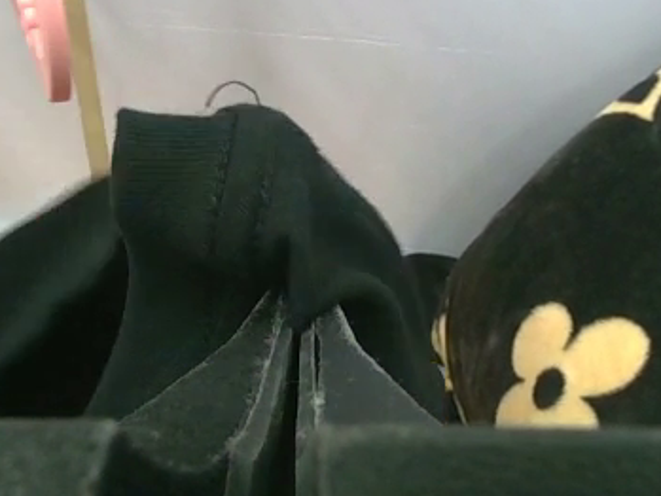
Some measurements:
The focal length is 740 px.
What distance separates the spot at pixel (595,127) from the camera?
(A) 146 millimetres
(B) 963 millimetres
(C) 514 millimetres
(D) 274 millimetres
C
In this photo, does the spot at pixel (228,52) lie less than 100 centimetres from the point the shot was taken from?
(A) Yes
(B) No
A
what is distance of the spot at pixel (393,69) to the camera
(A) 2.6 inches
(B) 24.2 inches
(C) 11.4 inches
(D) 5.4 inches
B
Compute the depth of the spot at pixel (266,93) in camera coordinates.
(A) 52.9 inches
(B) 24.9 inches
B
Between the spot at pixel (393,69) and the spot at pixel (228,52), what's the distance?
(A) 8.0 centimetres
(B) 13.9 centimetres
B
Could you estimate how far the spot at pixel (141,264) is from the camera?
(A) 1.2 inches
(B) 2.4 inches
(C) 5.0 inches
C
